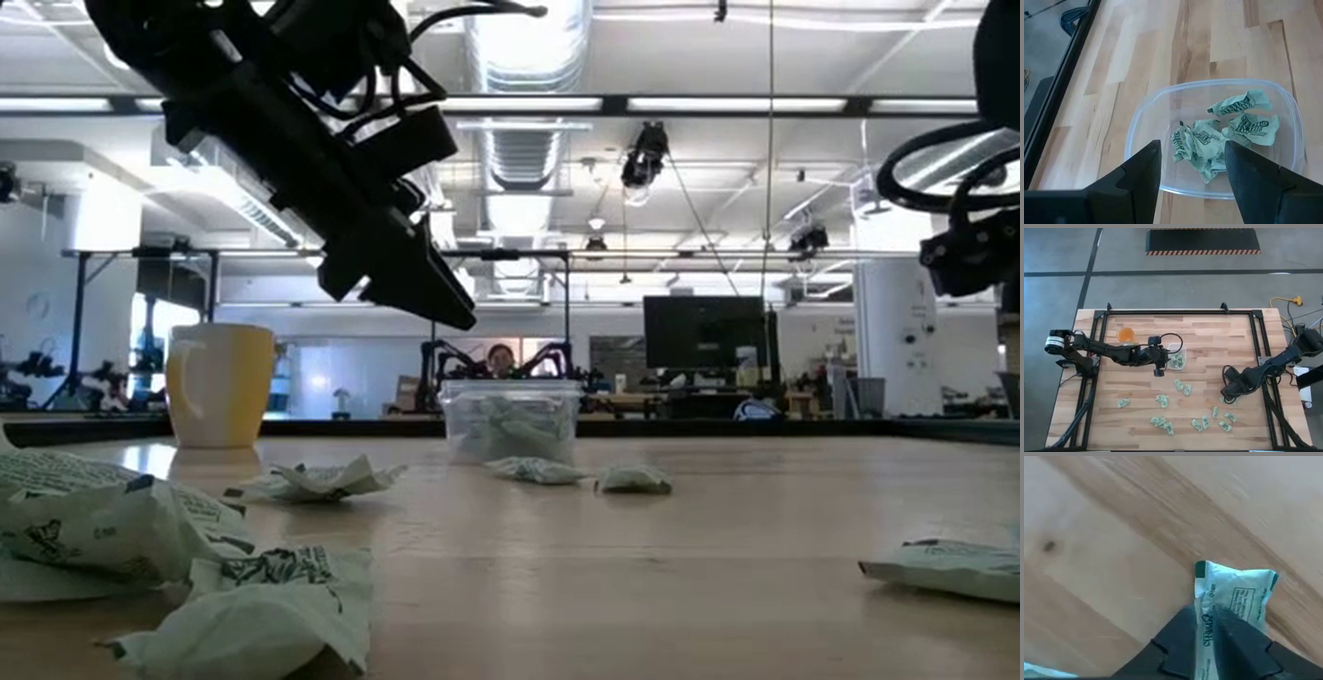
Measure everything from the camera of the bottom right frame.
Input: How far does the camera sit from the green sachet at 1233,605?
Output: It's about 11 centimeters away.
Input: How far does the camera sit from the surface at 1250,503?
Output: It's about 10 centimeters away.
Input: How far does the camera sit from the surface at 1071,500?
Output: It's about 10 centimeters away.
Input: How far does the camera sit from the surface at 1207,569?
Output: It's about 10 centimeters away.
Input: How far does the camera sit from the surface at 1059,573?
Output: It's about 10 centimeters away.
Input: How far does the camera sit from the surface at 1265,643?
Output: It's about 8 centimeters away.
